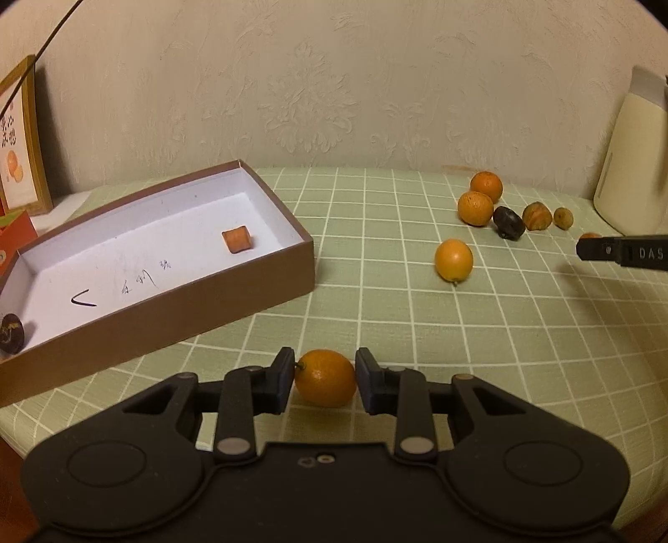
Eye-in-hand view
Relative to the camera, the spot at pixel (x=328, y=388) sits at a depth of 14 cm.
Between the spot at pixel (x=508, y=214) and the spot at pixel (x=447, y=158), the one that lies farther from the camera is the spot at pixel (x=447, y=158).
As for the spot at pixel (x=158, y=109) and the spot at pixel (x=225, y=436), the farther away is the spot at pixel (x=158, y=109).
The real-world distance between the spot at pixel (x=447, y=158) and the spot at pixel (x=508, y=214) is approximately 18 cm.
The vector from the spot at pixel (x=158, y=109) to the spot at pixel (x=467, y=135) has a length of 48 cm.
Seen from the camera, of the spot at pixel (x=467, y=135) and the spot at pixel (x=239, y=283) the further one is the spot at pixel (x=467, y=135).
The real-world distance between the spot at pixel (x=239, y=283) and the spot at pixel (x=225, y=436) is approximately 14 cm.
